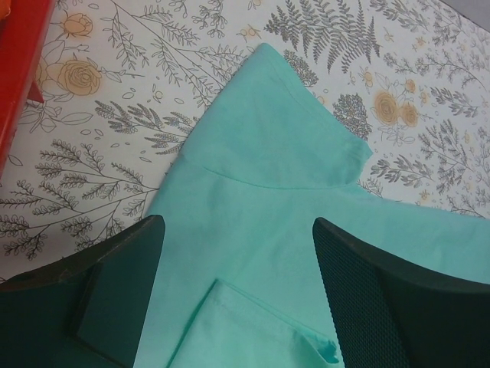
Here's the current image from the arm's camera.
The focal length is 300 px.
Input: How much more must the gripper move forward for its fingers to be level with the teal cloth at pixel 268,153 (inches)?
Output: 4.7 in
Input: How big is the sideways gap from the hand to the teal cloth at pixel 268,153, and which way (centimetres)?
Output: Right by 2.8 cm
